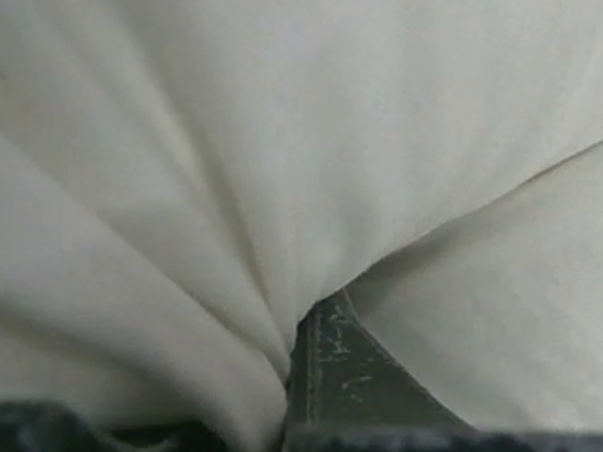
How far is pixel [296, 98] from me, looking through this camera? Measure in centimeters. ~8.4 centimeters
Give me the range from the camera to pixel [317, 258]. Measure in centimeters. ~9.7 centimeters
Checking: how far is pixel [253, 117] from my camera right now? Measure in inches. ~3.2 inches
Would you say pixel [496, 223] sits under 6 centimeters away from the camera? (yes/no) no
